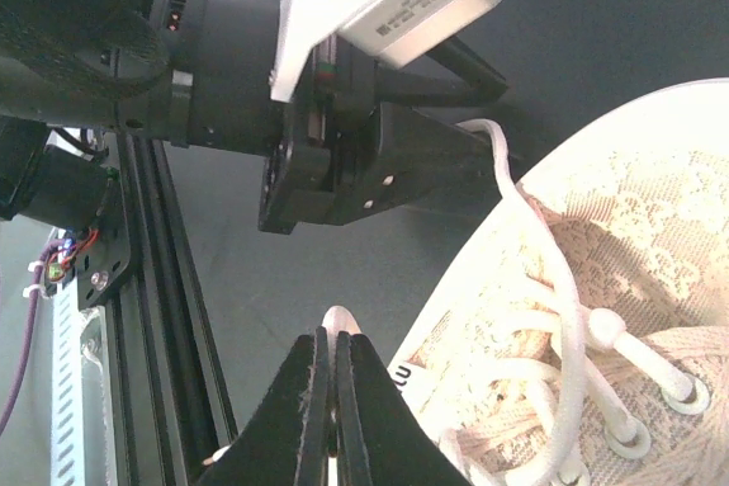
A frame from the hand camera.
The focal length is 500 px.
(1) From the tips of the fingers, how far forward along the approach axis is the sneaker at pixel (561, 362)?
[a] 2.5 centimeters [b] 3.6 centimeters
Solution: a
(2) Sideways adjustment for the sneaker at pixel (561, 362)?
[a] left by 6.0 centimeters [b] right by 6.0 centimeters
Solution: b
